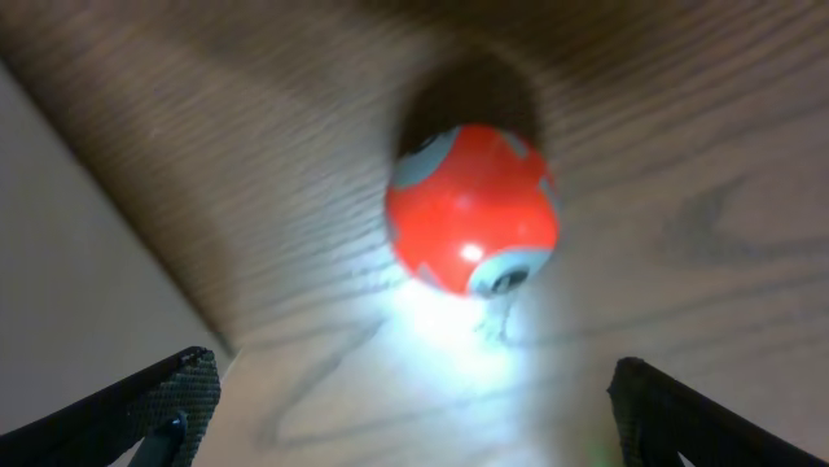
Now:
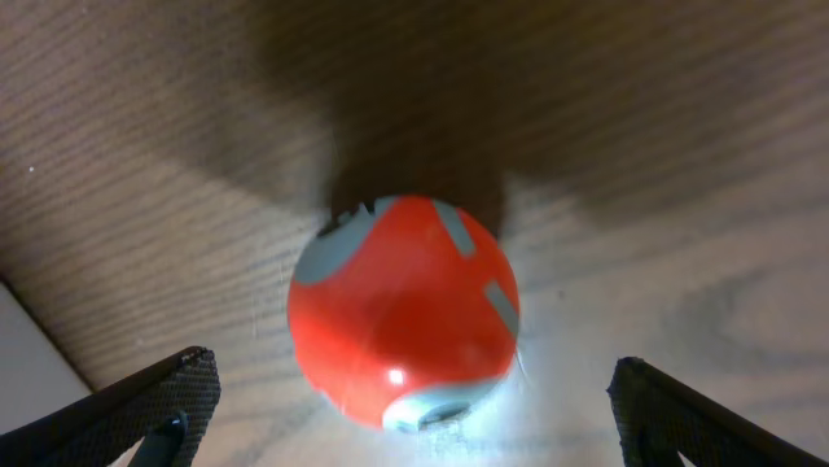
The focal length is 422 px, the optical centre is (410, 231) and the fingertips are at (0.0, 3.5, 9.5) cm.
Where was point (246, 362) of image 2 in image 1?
[325, 284]
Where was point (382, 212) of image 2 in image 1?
[455, 134]
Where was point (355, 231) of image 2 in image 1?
[439, 147]
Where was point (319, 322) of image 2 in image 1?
[416, 215]
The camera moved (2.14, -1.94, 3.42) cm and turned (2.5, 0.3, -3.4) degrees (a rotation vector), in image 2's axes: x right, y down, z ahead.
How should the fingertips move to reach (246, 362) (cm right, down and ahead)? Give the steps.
Match in image 1: (325, 284)
Lens distortion: small
With the camera's turn undone = (325, 284) rotated by (-2.5, -0.3, 3.4) degrees = (319, 298)
Disparity in x = 319 - 246 = 73 px
Pixels from centre = 319 - 410 = -91 px
Depth = (focal length * move right - pixels from centre * move ahead) / disparity = (422 * 2.14 - (-91) * 3.42) / 73 = (903.08 - (-311.22)) / 73 = 1214.3 / 73 = 16.6 cm
Right of the camera = (x - centre x) * depth / focal length = (246 - 410) * 16.6 / 422 = -6.5 cm
Down from the camera = (y - centre y) * depth / focal length = (362 - 231) * 16.6 / 422 = 5.2 cm
From the fingertips = (right, down, depth) - fingertips = (-6.5, 5.2, 16.6) - (0.0, 3.5, 9.5) = (-6.5, 1.7, 7.1) cm
Would the fingertips close on that exact spot? no
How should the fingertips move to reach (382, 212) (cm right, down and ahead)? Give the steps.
Match in image 1: (455, 134)
Lens distortion: small
With the camera's turn undone = (455, 134) rotated by (-2.5, -0.3, 3.4) degrees = (457, 156)
Disparity in x = 457 - 382 = 75 px
Pixels from centre = 457 - 410 = 47 px
Depth = (focal length * move right - pixels from centre * move ahead) / disparity = (422 * 2.14 - 47 * 3.42) / 75 = (903.08 - 160.74) / 75 = 742.34 / 75 = 9.9 cm
Right of the camera = (x - centre x) * depth / focal length = (382 - 410) * 9.9 / 422 = -0.7 cm
Down from the camera = (y - centre y) * depth / focal length = (212 - 231) * 9.9 / 422 = -0.4 cm
From the fingertips = (right, down, depth) - fingertips = (-0.7, -0.4, 9.9) - (0.0, 3.5, 9.5) = (-0.7, -3.9, 0.4) cm
Would the fingertips close on that exact spot? no
